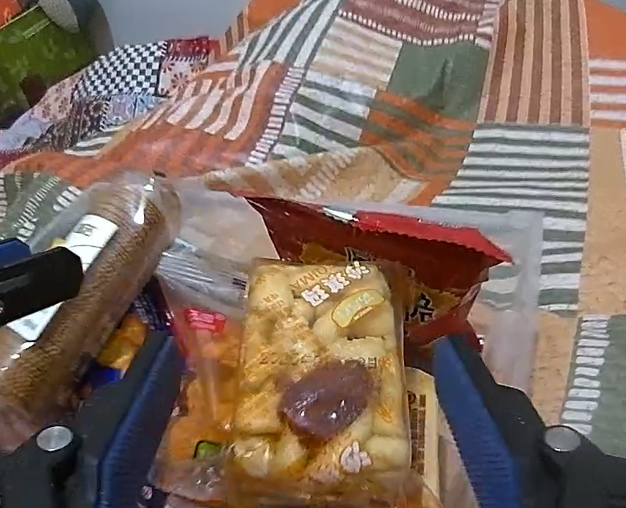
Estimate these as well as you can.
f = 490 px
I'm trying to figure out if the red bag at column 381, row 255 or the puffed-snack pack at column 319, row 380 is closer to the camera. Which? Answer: The puffed-snack pack.
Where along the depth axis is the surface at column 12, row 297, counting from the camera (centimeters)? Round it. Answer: Approximately 13 centimeters.
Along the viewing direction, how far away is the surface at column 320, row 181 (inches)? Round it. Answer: Approximately 16 inches.
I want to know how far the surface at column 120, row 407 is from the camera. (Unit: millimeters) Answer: Approximately 86 millimeters.
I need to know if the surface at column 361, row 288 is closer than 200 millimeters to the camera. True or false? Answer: True.
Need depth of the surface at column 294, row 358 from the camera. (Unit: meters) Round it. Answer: Approximately 0.13 meters.
